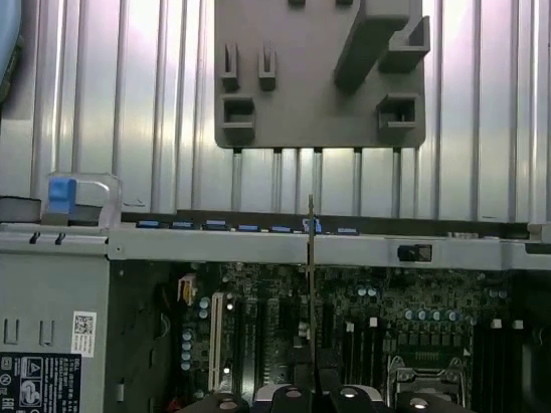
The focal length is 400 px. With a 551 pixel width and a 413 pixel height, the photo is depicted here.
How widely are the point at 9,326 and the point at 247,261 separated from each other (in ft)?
0.458

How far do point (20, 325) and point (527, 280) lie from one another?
1.320 feet

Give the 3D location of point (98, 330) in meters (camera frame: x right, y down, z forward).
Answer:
(-0.100, 0.070, 0.226)

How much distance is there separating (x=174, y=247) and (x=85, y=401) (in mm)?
101

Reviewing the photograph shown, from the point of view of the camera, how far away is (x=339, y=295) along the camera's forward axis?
0.371 m

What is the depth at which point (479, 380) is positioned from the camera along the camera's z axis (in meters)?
0.363

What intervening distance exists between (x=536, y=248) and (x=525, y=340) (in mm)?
177

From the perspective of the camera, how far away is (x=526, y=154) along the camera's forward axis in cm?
39.2

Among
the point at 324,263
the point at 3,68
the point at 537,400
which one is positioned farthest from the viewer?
the point at 3,68

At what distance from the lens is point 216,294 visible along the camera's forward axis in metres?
0.362

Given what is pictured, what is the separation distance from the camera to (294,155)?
39.6 cm

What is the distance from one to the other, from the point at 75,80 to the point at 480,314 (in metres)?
0.456

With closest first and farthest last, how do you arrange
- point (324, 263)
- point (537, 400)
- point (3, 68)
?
point (324, 263)
point (537, 400)
point (3, 68)

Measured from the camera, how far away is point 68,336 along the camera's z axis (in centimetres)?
22.6

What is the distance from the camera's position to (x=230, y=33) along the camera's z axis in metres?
0.395

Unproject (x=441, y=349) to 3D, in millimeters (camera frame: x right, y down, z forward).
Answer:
(157, 135, 366)

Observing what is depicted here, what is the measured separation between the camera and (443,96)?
0.397m

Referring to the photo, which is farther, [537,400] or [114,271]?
[537,400]

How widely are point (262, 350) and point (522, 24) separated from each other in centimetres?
41.8

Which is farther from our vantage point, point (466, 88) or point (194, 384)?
point (466, 88)

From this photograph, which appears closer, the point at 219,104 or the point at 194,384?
the point at 194,384

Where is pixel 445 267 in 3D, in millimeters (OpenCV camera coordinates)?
(97, 35, 221)

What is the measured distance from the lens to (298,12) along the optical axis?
0.395 metres
